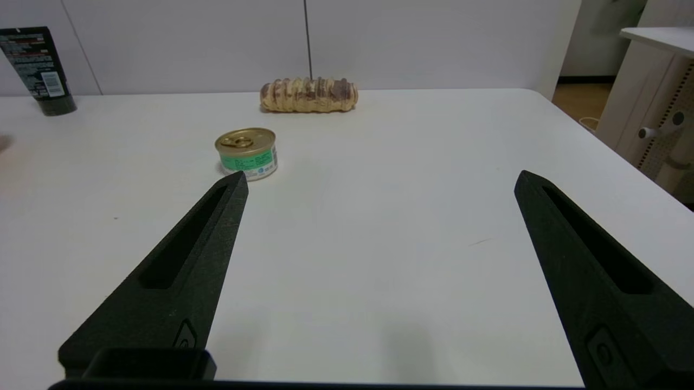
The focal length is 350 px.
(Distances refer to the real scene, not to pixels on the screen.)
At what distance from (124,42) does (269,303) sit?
1.945 feet

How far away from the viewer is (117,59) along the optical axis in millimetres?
625

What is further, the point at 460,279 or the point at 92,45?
the point at 92,45

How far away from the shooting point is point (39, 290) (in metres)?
0.279

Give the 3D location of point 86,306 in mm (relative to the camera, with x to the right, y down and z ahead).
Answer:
(-199, 83, 263)

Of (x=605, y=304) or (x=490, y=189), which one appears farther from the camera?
(x=490, y=189)

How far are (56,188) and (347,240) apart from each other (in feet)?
1.147

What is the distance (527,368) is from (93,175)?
486mm

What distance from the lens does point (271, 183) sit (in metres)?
0.399

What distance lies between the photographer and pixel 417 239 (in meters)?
0.316

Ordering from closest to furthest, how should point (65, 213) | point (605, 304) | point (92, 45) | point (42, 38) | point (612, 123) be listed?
point (605, 304) → point (65, 213) → point (42, 38) → point (92, 45) → point (612, 123)

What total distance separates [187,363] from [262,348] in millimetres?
192

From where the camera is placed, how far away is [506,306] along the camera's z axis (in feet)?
0.835

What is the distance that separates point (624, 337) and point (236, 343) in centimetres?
22.5

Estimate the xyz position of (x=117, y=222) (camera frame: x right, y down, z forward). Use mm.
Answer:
(-230, 25, 347)

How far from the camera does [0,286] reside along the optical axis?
28.3cm

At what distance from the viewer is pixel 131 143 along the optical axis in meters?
0.487

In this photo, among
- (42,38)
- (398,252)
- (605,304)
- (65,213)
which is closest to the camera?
(605,304)

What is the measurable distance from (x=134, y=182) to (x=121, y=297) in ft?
1.305

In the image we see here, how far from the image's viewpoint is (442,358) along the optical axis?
0.224 meters

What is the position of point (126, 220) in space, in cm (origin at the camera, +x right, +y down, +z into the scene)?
(-22.3, 2.3, 35.0)

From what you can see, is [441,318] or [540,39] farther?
[540,39]

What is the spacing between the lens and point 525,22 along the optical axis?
56.0cm
